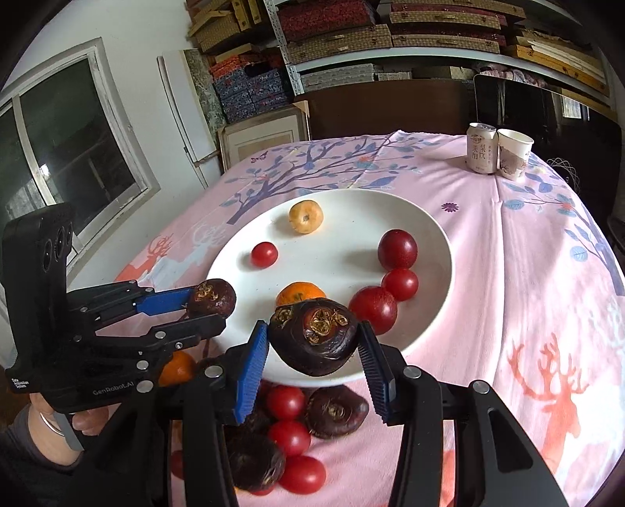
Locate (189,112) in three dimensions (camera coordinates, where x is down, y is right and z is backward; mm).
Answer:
(-988, -799, -1152)

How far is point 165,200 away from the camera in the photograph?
3.903 ft

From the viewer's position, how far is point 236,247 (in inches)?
11.71

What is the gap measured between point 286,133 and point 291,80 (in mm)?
326

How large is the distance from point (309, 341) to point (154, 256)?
1.410 ft

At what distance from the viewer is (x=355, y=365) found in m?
0.158

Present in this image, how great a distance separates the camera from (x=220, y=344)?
185mm

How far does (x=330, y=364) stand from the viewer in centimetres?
10.5

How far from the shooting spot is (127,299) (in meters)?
0.147

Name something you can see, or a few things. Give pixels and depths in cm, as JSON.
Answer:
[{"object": "white plate", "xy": [352, 257], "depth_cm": 26.4}]

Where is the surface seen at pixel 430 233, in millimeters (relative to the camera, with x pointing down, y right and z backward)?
(-34, 121, -229)

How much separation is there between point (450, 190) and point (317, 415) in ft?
1.181

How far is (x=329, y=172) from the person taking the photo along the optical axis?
1.561 feet

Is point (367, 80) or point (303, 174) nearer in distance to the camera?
point (303, 174)

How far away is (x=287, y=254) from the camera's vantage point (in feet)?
0.966

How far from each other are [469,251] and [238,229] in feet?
1.122

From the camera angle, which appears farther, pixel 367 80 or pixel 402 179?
pixel 367 80

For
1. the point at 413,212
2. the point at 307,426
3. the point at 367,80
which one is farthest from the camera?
the point at 367,80
